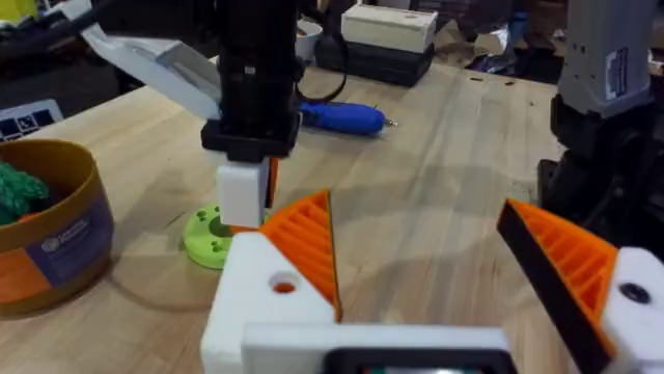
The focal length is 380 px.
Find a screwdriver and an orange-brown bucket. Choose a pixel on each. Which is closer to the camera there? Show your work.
Screwdriver: at (344, 117), depth: about 58.4 cm
Orange-brown bucket: at (54, 244), depth: about 29.1 cm
Compare the depths: 29.1 < 58.4
Closer to the camera: orange-brown bucket
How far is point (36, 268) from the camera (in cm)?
29.1
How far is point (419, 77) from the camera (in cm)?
81.1
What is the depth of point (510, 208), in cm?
18.2
